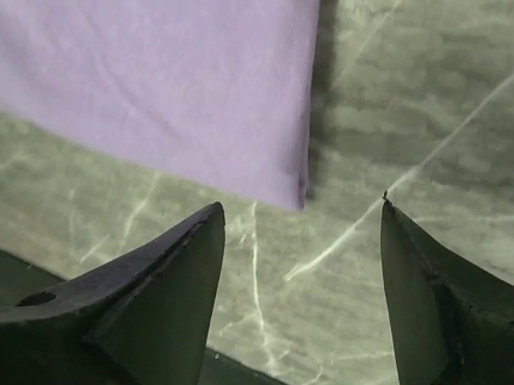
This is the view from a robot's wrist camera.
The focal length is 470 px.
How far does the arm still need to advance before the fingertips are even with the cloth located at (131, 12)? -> 6.4 centimetres
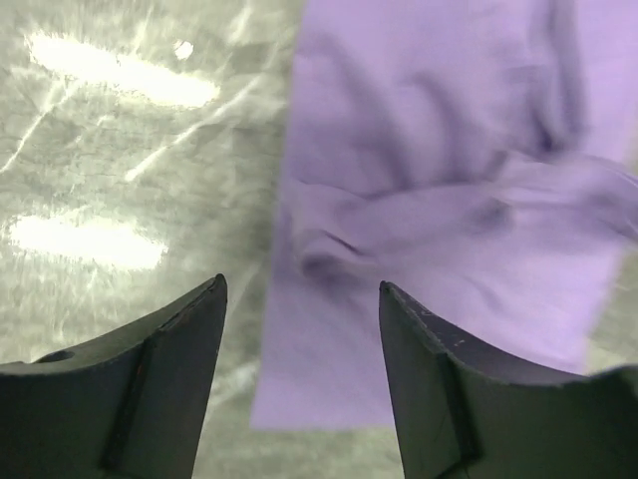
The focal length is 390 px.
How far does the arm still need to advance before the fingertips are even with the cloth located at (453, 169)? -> 9.6 centimetres
